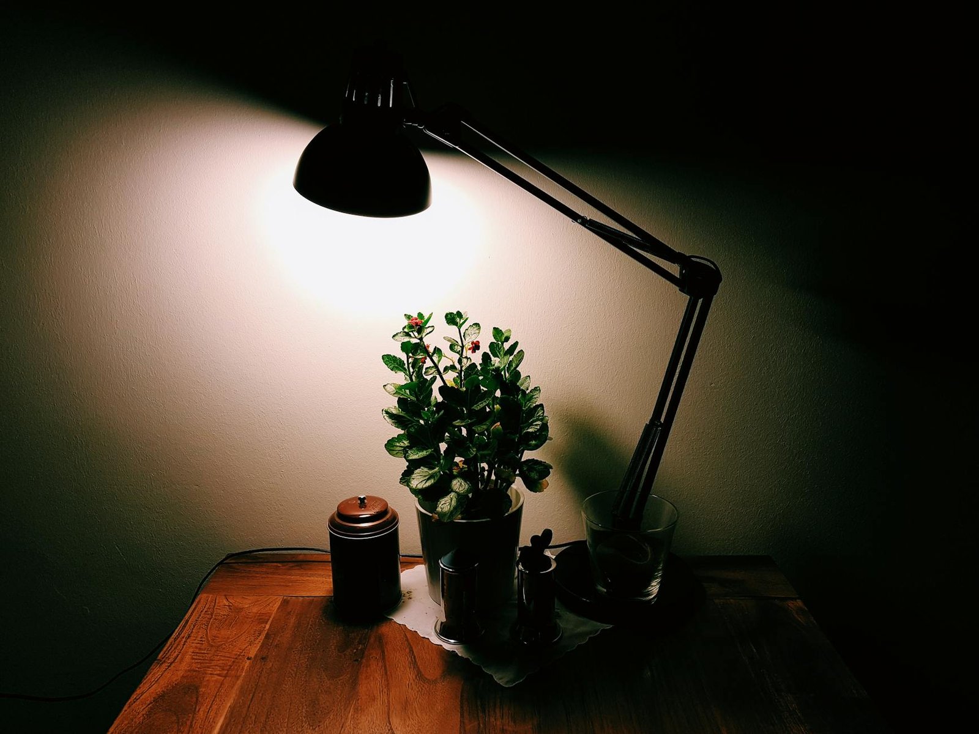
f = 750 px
**How far away does the lamp arm sit from the point where this was shot? Report lengths in cm. Spell it out.**
Eighty-eight centimetres

**So how far away from us is the canister lid in this picture? Report lengths in cm. Spell it out.**
Ninety-three centimetres

**Find out if the desk lamp is farther than 100 centimetres from the camera
Write 1 for yes and 0 for no.**
0

**For the clear glass and the spot at (52, 593), which is farther from the camera?**
The spot at (52, 593)

